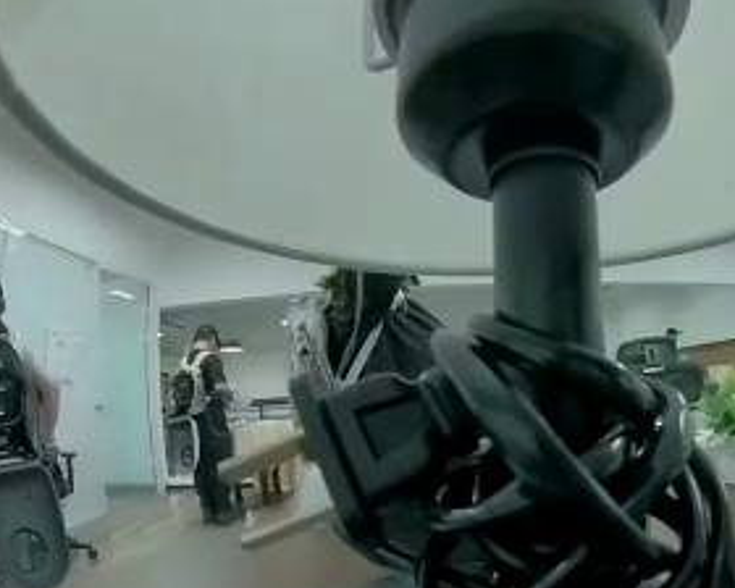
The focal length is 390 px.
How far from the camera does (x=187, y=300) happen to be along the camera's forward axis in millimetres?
4871

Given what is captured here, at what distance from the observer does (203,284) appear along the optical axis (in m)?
4.876

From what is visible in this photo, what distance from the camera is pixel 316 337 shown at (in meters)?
1.131

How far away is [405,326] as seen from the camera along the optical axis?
1092mm

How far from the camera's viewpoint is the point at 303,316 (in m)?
1.182

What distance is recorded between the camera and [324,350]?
1123 millimetres

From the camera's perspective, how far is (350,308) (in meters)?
1.129
